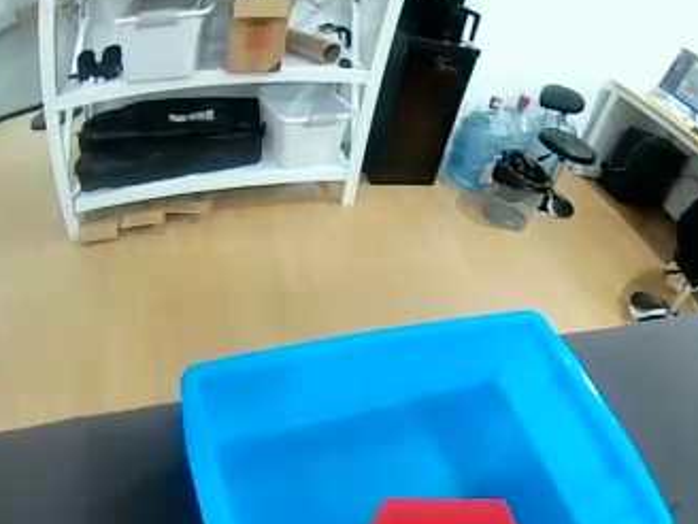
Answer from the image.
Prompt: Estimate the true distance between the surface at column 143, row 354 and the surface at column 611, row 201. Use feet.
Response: 8.4 ft

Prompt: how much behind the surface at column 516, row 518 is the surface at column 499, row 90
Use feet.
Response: 5.8 ft

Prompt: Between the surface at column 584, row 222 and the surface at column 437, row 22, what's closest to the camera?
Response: The surface at column 437, row 22

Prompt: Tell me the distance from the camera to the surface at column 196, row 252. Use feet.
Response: 4.9 ft

